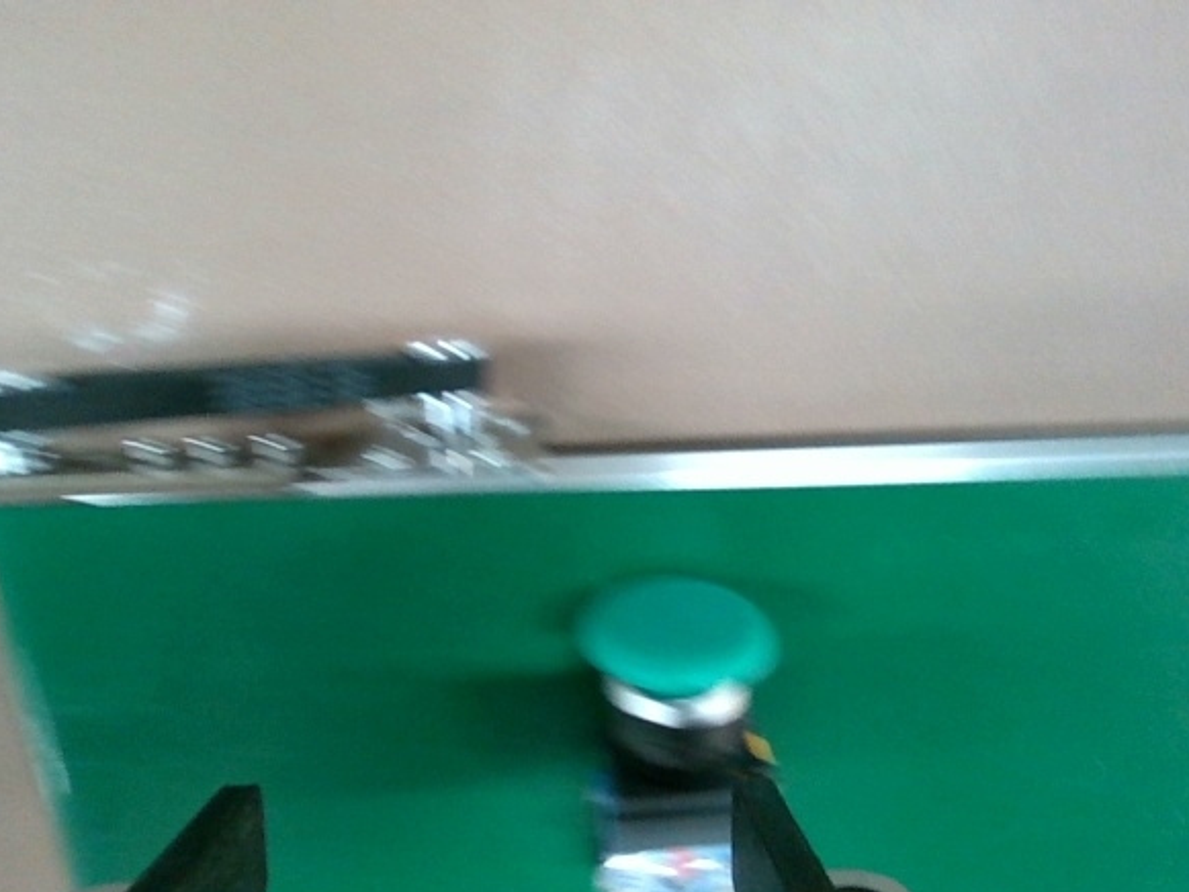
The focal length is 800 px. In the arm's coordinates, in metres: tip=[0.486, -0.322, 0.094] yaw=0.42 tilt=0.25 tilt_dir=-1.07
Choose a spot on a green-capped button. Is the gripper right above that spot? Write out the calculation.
Green-capped button: pixel (680, 635)
Where the gripper would land: (507, 706)
Gap right in the image ≈ 0.041 m
Gap up in the image ≈ 0.023 m
Image right, in the arm's axes = (cos(yaw), sin(yaw)) = (cos(0.42), sin(0.42)) = (0.913, 0.408)
Image up, in the arm's axes = (-sin(yaw), cos(yaw)) = (-0.408, 0.913)
Move = gap right × image right + gap up × image up = 0.041 × (0.913, 0.408) + 0.023 × (-0.408, 0.913) = (0.028, 0.038) m
Target = tip + move = (0.486, -0.322) + (0.028, 0.038) = (0.514, -0.284) m
Length of the move = √(0.028² + 0.038²) = 0.047 m
Lined up (within 0.02 m)? 0.047 ≥ 0.02, so no
